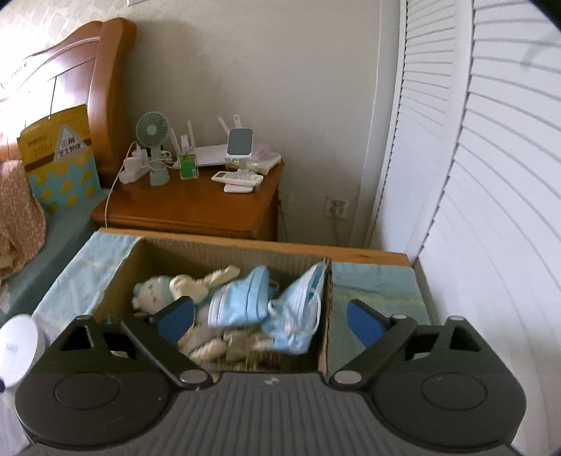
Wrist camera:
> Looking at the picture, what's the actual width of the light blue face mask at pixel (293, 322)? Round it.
4 centimeters.
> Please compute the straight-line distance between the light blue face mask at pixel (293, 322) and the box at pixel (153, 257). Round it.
20 centimeters.
